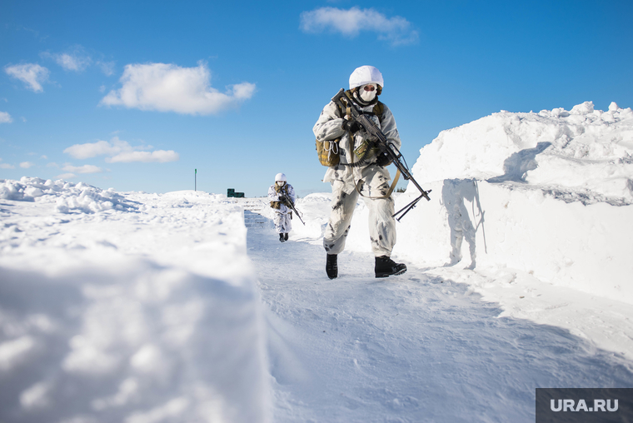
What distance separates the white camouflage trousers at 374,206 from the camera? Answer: 3.17 meters.
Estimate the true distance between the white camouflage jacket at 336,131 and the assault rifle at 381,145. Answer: 0.39 meters.
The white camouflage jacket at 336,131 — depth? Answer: 3.18 meters.
